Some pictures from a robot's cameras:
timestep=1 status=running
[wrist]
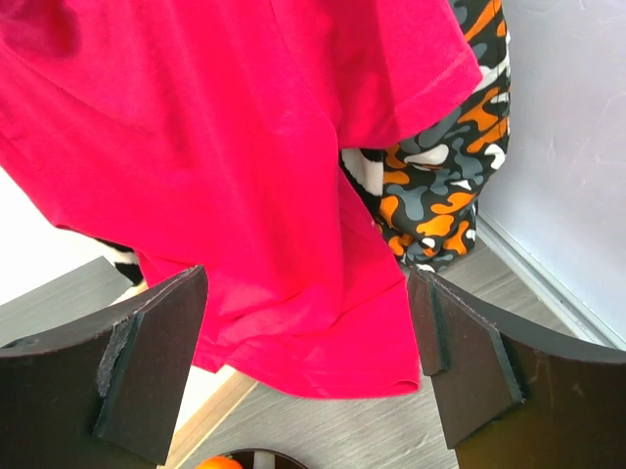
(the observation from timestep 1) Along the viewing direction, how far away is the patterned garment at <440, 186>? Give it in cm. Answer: About 41.7 cm.
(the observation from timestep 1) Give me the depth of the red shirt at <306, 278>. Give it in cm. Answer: About 41.6 cm.
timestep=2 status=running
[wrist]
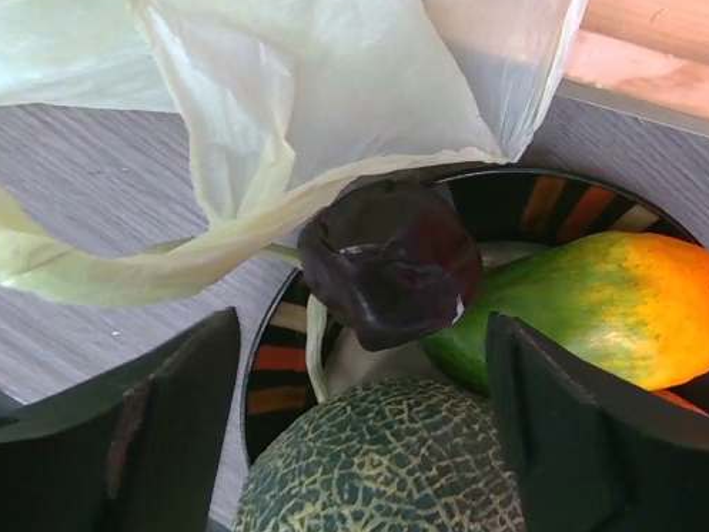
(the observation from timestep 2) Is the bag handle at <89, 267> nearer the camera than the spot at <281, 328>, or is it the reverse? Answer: The bag handle at <89, 267>.
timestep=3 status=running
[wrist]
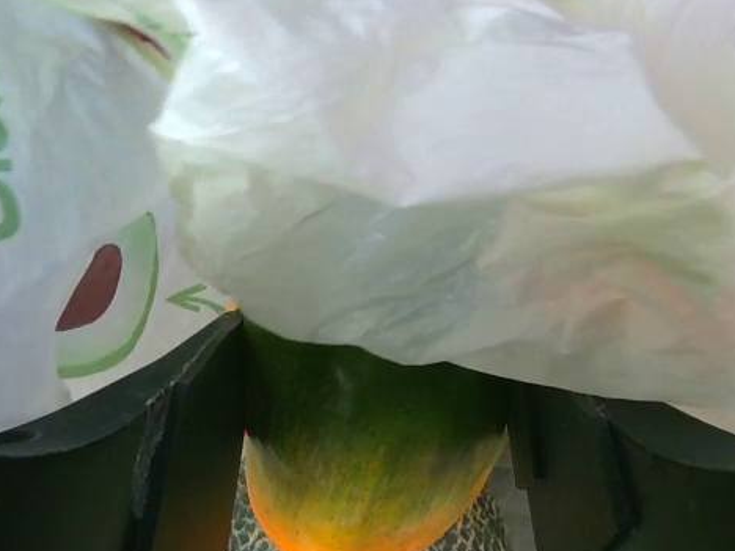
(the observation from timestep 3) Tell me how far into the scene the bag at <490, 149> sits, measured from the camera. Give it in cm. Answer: About 8.1 cm.
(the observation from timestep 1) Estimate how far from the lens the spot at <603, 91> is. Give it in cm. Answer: About 28.2 cm.
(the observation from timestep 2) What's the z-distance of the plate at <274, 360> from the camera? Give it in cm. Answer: About 23.4 cm.
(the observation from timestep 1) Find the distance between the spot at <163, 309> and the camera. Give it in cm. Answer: About 10.9 cm.
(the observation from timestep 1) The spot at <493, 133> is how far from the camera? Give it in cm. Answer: About 37.2 cm.
